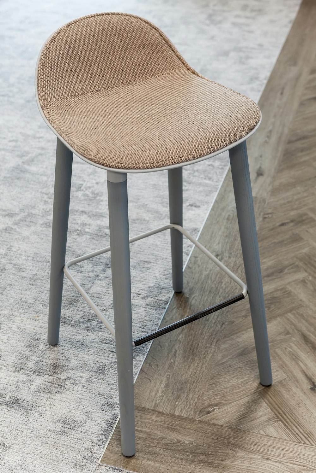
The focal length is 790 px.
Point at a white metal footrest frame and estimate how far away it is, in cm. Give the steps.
Position in the image: (177, 323)
Edges: (73, 284), (245, 287)
Span in the image = √((245 - 73)² + (287 - 284)²) = 172 px
Physical span ≈ 36.9 cm
Depth = focal length × physical span / span in the image = 790 × 36.9 / 172 = 169.5 cm
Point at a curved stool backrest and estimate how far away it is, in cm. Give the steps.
Position in the image: (102, 55)
Edges: (38, 69), (170, 42)
Span in the image = √((170 - 38)² + (69 - 42)²) = 135 px
Physical span ≈ 27.1 cm
Depth = focal length × physical span / span in the image = 790 × 27.1 / 135 = 158.6 cm
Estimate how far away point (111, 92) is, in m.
1.580
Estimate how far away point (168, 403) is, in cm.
178.9
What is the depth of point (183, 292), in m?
2.099
